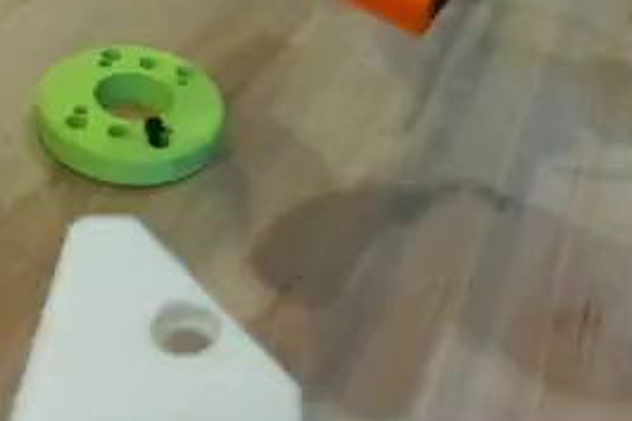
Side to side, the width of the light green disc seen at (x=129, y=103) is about 0.09 m.
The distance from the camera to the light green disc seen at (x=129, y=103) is 0.44 m.
